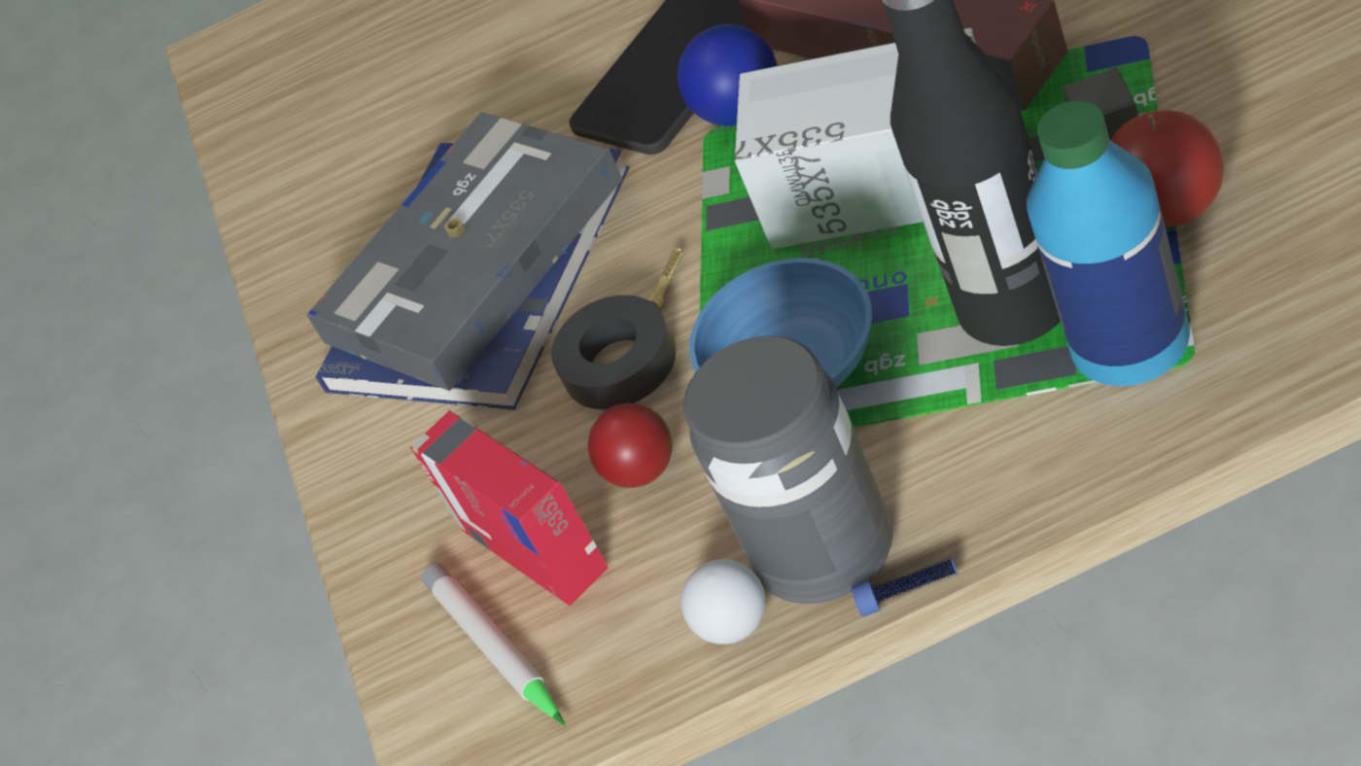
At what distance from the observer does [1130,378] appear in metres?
1.202

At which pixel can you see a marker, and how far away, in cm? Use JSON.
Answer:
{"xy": [489, 639], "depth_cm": 121.3}

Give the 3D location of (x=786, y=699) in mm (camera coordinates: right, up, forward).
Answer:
(50, -149, 1171)

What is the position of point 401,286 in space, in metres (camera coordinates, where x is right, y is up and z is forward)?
(-0.152, 0.053, 1.356)

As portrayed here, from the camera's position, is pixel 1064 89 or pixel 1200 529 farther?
pixel 1200 529

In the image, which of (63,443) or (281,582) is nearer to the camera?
(281,582)

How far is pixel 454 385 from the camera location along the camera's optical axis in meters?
1.330

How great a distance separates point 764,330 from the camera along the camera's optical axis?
1.298 metres

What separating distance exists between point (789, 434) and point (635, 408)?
16.8 cm

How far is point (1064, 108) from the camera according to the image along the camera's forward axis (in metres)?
1.125

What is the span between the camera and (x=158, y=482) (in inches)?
104.39

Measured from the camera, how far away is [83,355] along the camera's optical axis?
282.5 cm

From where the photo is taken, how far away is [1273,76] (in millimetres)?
1311

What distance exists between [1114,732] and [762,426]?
108.5cm

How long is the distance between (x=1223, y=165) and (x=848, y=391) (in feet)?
0.715

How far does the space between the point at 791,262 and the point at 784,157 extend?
0.178 feet

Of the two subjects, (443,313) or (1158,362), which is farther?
(443,313)

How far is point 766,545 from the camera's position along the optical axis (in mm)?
1146
